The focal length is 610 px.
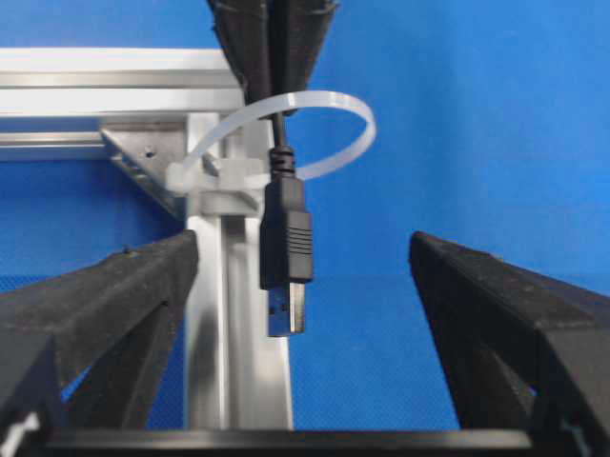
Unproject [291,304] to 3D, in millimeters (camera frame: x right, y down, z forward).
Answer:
(-1, 20, 149)

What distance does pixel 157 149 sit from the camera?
0.695ft

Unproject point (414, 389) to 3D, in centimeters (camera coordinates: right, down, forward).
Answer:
(4.1, 5.7, 20.7)

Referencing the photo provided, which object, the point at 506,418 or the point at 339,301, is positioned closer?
the point at 506,418

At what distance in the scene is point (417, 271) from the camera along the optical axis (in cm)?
14.6

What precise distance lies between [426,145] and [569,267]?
7.4 cm

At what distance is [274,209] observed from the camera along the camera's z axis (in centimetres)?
16.0

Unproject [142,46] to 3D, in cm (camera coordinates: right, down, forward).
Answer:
(-6.5, -7.7, 26.1)

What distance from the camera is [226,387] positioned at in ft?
0.588

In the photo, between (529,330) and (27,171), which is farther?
(27,171)

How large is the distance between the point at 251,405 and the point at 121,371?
2.51 inches

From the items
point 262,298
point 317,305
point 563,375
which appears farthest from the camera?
point 317,305

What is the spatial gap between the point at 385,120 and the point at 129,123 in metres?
0.107

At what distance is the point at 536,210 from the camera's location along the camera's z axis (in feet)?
0.805

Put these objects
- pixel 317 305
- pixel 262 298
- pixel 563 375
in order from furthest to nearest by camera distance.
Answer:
1. pixel 317 305
2. pixel 262 298
3. pixel 563 375

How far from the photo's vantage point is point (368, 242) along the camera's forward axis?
23.1 centimetres

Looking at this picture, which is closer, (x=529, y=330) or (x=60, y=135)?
(x=529, y=330)

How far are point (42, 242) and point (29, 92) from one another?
2.11 inches

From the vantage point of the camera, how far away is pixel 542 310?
9.2cm

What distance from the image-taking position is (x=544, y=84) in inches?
10.88

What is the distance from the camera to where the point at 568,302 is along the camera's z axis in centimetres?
9.5

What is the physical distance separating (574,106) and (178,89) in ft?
0.580

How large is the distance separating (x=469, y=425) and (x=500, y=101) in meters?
0.187
